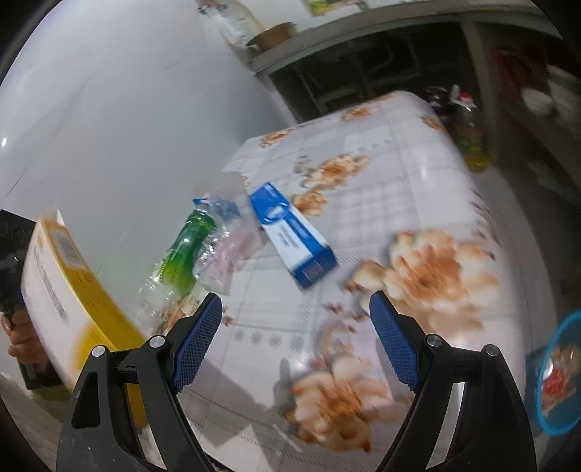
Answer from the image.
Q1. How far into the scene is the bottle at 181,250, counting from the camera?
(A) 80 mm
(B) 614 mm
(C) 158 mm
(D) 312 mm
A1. D

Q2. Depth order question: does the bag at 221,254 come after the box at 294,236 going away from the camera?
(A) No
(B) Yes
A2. B

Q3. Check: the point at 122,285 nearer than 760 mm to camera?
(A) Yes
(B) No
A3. A

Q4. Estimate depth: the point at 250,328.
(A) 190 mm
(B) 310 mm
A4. A

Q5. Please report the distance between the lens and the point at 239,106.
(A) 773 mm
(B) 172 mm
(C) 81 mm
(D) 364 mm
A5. A

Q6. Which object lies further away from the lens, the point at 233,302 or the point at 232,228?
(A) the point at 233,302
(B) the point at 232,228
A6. B

